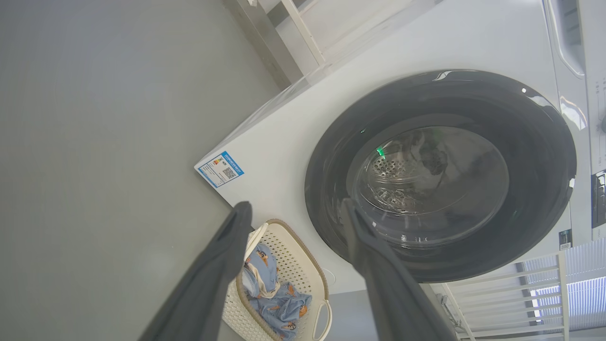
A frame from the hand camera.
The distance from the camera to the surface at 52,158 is 355 mm.
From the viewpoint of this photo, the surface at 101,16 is 521 mm away.
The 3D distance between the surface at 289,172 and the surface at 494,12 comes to 430 mm.
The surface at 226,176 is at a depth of 550 mm.
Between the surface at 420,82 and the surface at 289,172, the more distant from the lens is the surface at 289,172.
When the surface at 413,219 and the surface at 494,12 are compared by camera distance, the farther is the surface at 413,219.
